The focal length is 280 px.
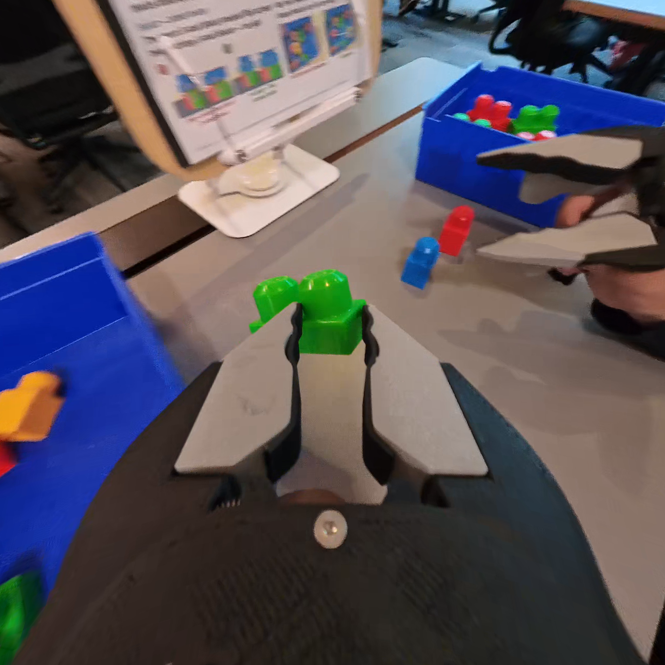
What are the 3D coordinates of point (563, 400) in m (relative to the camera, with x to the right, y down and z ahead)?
(0.233, 0.068, 0.286)

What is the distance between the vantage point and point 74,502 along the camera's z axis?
0.788ft

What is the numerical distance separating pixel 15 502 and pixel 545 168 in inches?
19.90

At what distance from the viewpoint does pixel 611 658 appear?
1.55 inches

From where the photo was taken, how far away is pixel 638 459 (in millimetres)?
258

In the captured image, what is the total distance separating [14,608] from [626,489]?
476 mm

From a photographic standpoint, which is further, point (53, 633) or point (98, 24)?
point (98, 24)

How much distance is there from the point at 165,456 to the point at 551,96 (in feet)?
2.21

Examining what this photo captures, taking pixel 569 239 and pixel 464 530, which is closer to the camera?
pixel 464 530

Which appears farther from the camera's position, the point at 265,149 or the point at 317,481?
the point at 265,149

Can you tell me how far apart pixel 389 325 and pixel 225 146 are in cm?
28.3

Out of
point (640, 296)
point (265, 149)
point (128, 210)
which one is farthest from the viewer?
point (128, 210)

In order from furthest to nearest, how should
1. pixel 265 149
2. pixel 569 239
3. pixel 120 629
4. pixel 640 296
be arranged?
pixel 265 149, pixel 640 296, pixel 569 239, pixel 120 629

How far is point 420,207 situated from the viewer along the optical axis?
0.44 meters

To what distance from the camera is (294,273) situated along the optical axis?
37.0 centimetres

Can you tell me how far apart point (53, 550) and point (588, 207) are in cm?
50.9

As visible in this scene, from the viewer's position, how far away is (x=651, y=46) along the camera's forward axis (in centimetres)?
113.7

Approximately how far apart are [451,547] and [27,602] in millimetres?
313

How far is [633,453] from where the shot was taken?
0.26m

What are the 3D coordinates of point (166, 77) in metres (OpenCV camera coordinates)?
(-0.136, -0.209, 0.230)

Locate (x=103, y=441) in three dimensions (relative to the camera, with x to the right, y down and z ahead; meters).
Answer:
(-0.214, 0.101, 0.264)

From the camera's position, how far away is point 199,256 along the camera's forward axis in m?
0.38

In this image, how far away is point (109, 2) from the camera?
19.0 cm
